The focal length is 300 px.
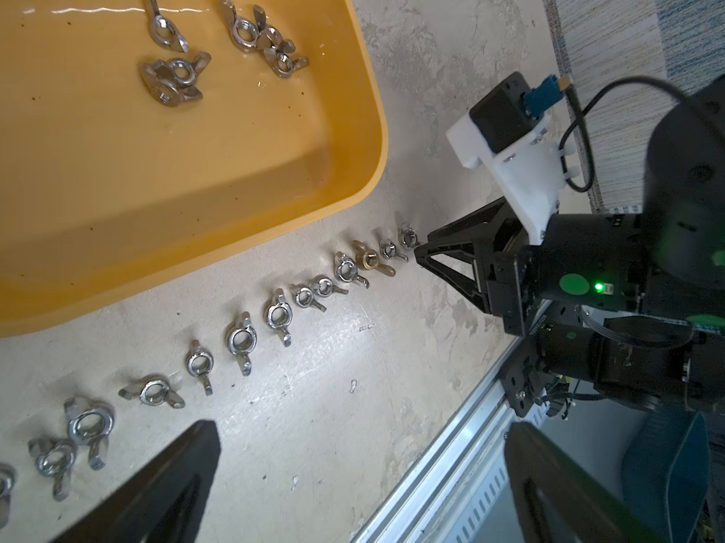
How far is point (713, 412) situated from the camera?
0.279m

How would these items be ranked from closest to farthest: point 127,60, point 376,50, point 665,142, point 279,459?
point 665,142 → point 127,60 → point 279,459 → point 376,50

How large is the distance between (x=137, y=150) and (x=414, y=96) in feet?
0.809

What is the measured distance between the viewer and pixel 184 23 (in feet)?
0.645

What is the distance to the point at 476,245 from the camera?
224 millimetres

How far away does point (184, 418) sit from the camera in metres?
0.203

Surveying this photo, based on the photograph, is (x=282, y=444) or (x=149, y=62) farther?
(x=282, y=444)

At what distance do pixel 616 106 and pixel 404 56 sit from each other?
0.413 meters

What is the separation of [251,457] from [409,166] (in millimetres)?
270

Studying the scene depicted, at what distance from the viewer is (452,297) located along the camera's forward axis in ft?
1.103

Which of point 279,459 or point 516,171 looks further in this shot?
point 279,459

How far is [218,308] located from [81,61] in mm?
154

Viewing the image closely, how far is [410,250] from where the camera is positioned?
0.994ft

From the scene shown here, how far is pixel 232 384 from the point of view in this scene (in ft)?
0.714

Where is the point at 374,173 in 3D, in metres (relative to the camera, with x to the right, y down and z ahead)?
(0.008, -0.062, 0.204)

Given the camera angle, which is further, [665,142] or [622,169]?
[622,169]

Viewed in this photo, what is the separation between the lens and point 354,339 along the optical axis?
0.271 metres

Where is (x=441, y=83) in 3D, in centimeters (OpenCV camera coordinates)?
(8.6, -19.2, 32.7)

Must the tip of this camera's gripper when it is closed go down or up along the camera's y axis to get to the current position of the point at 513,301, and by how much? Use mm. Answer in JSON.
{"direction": "up", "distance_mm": 28}

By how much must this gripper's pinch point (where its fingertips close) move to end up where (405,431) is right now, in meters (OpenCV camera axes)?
(0.041, 0.099, 0.207)

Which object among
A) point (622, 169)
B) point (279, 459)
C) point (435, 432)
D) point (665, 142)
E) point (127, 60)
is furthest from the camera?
point (622, 169)

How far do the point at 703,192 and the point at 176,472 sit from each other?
7.73 inches

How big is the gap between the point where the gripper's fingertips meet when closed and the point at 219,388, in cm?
15.6

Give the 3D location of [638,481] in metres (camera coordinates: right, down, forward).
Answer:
(0.465, 0.330, 0.513)

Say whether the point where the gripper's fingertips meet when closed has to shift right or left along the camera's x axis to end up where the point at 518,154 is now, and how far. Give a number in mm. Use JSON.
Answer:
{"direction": "right", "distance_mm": 95}

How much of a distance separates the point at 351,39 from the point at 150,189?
0.158 m

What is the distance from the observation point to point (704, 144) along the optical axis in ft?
0.391
